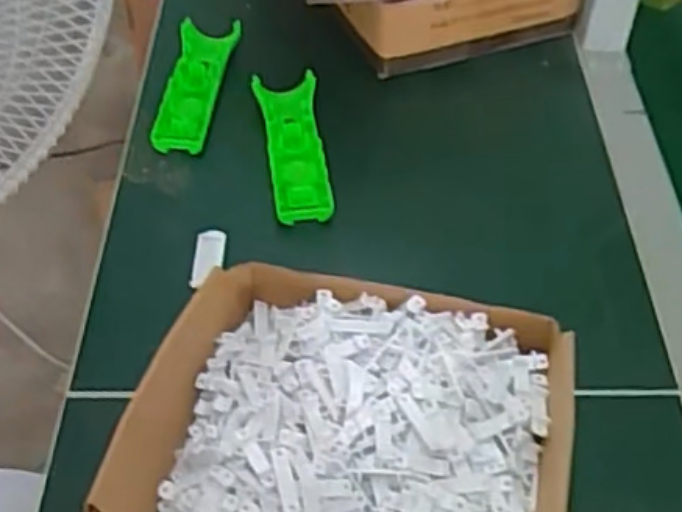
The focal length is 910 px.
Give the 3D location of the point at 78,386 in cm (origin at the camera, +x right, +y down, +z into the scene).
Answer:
(-17.1, 8.5, 59.0)

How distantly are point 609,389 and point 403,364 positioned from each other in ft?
0.49

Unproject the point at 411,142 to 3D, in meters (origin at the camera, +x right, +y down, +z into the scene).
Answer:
(0.062, -0.100, 0.810)

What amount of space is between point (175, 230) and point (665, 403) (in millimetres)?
367

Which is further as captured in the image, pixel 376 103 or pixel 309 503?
pixel 376 103

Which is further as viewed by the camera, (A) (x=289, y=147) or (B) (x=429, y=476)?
(A) (x=289, y=147)

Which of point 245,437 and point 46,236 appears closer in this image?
point 245,437

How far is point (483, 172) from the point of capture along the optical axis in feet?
2.61

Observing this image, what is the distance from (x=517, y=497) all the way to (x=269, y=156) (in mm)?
341

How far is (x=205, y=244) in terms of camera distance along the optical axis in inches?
26.76

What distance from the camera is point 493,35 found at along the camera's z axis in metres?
0.82

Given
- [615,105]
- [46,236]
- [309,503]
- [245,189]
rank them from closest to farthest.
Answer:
1. [309,503]
2. [245,189]
3. [615,105]
4. [46,236]

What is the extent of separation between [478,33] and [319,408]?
16.97 inches

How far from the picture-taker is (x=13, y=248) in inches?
61.76

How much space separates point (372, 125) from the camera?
2.668ft

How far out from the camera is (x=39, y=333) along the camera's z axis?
1.55 meters

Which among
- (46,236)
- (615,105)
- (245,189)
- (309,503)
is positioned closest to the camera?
(309,503)

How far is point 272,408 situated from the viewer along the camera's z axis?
1.710ft

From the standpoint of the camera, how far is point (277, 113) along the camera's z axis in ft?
2.47

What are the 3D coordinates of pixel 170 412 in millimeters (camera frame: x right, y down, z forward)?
(-98, 91, 521)

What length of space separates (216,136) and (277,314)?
0.23 metres

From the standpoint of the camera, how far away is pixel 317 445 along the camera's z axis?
51.0cm

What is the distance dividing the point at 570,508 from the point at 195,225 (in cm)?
33.9
